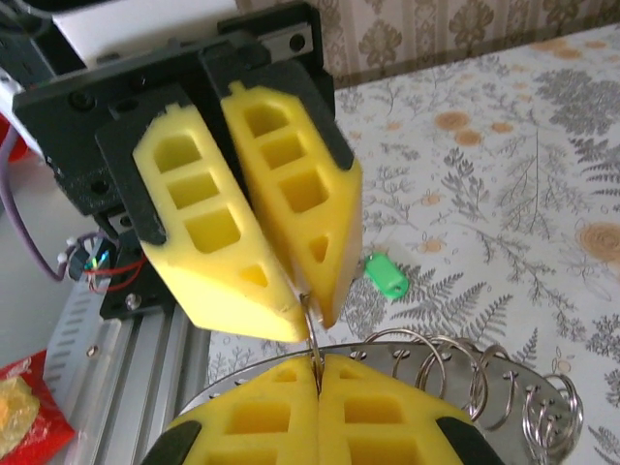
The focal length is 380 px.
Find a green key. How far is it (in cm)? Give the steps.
Location: (392, 283)
Endpoints: (376, 284), (396, 266)
Size in the image = √((396 − 376)² + (284 − 266)²) = 27 px
Real size ≈ 2.2 cm
Depth = focal length × real size / size in the image = 380 × 2.2 / 27 = 31.0 cm
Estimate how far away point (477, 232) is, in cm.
32.2
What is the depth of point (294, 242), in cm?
8.7
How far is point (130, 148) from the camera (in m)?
0.095
